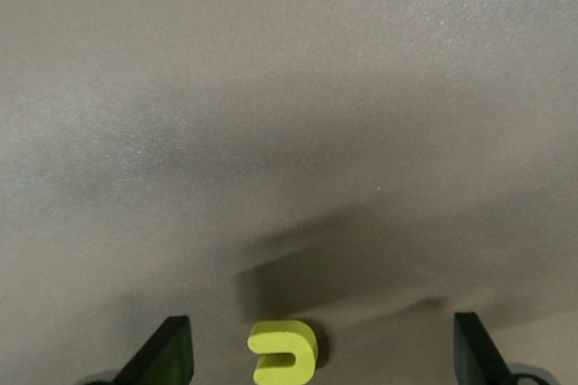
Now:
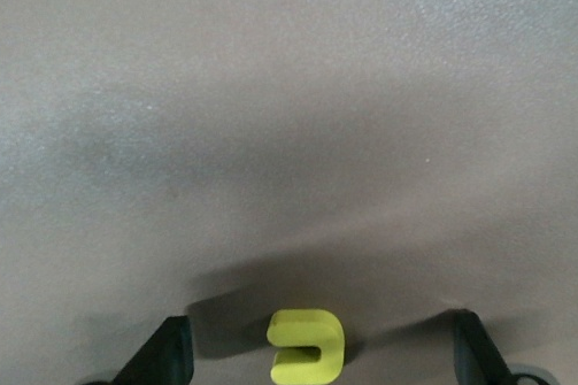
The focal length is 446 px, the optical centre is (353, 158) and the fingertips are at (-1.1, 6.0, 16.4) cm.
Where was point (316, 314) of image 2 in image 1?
[291, 324]
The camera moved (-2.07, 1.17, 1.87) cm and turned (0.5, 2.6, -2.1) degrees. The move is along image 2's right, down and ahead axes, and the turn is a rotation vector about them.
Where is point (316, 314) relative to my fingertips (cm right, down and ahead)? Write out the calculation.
In image 1: (291, 324)
Lens distortion: small
Corrected for the turn = (291, 324) rotated by (-0.5, -2.6, 2.1) degrees = (264, 327)
Disparity in x = 264 - 316 = -52 px
Pixels from centre = 264 - 353 = -89 px
Depth = (focal length · move right - pixels from centre · move ahead) / disparity = (446 · (-2.07) - (-89) · 1.87) / (-52) = (-923.22 - (-166.43)) / (-52) = -756.79 / (-52) = 14.6 cm
Right of the camera = (x - centre x) · depth / focal length = (316 - 353) · 14.6 / 446 = -1.2 cm
Down from the camera = (y - centre y) · depth / focal length = (314 - 158) · 14.6 / 446 = 5.1 cm
Offset = (right, down, depth) - fingertips = (-1.2, 5.1, 14.6) - (-1.1, 6.0, 16.4) = (-0.1, -0.9, -1.8) cm
If I closed now, would that point be between the fingertips? maybe
